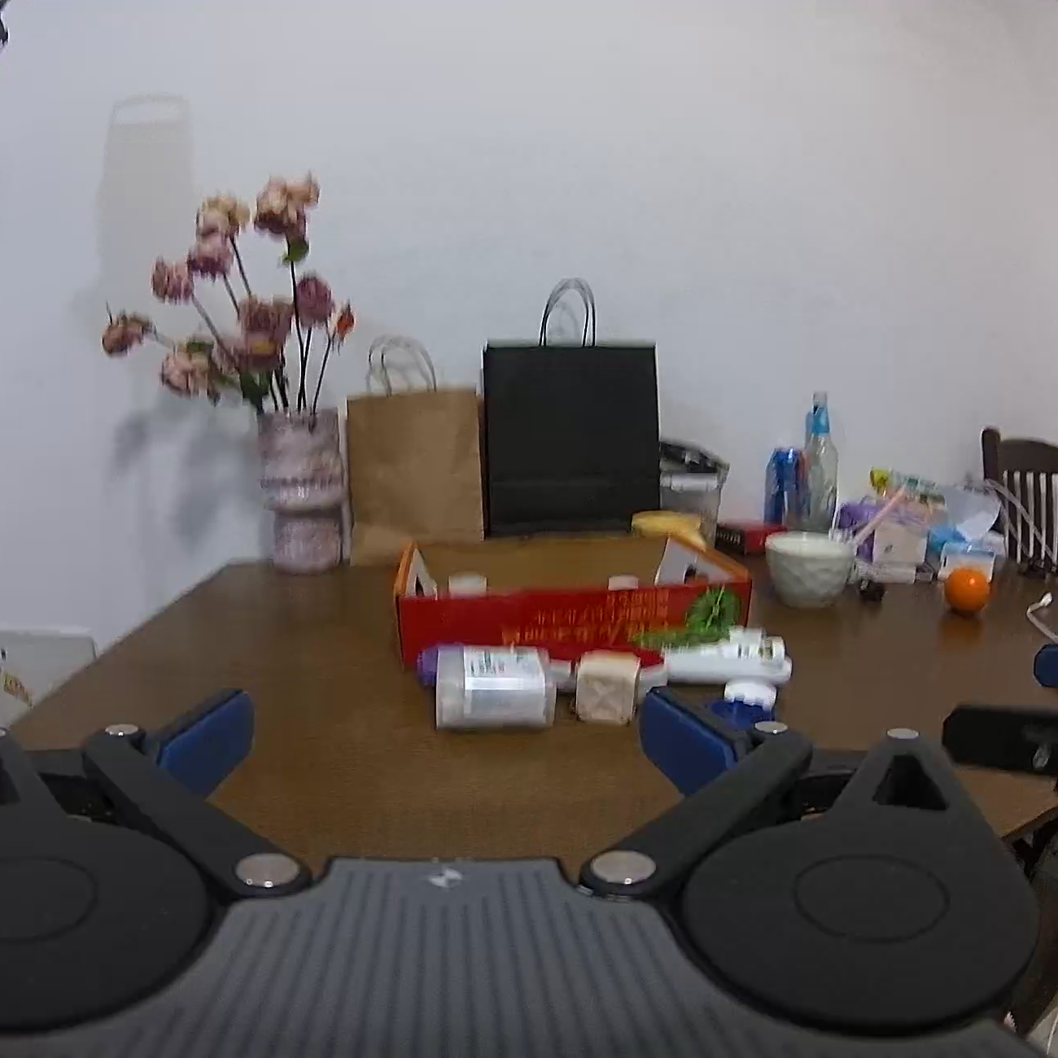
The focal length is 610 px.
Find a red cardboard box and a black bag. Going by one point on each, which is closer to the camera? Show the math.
Red cardboard box: at (574, 623), depth ≈ 52.5 cm
Black bag: at (570, 439), depth ≈ 86.1 cm
Depths: 52.5 < 86.1
Closer to the camera: red cardboard box
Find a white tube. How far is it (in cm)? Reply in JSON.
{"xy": [728, 660], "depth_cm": 45.9}
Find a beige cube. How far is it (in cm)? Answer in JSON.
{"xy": [608, 688], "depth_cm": 41.9}
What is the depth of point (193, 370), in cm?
75.4
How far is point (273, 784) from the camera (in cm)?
35.8
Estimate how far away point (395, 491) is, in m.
0.929
